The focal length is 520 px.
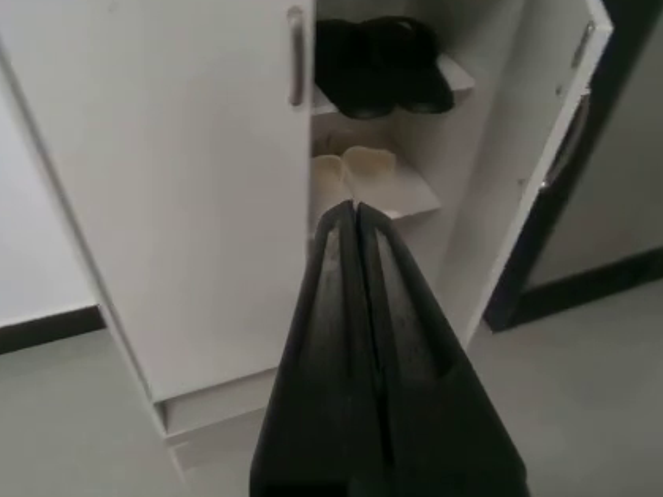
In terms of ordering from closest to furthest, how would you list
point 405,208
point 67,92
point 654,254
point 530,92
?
point 67,92
point 530,92
point 405,208
point 654,254

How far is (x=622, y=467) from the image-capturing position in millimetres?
848

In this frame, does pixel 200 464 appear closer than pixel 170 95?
No

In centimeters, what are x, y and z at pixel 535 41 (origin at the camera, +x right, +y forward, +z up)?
(19.6, 50.7, 19.9)

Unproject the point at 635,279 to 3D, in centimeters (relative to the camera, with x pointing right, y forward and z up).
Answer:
(60.0, 105.5, -6.1)

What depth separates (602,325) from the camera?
102.5 centimetres

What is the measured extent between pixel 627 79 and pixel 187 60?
0.509m

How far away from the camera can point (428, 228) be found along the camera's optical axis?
802mm

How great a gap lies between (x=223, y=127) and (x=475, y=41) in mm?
321

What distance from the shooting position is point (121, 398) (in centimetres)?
86.0

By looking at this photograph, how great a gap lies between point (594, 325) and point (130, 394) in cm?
86.2

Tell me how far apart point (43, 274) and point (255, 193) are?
1.636 ft

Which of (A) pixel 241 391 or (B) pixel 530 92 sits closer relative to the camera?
(B) pixel 530 92

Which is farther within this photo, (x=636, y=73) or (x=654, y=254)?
(x=654, y=254)

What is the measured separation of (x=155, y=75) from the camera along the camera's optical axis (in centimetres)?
38.9

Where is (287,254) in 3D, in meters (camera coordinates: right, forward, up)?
(-0.052, 0.599, -0.006)

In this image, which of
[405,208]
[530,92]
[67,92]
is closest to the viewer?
[67,92]

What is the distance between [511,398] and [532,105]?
22.01 inches

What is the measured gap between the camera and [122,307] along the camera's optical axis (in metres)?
0.554

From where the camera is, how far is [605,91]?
0.637 m

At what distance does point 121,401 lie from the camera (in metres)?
0.859

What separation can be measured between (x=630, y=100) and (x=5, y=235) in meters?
0.859

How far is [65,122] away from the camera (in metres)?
0.386
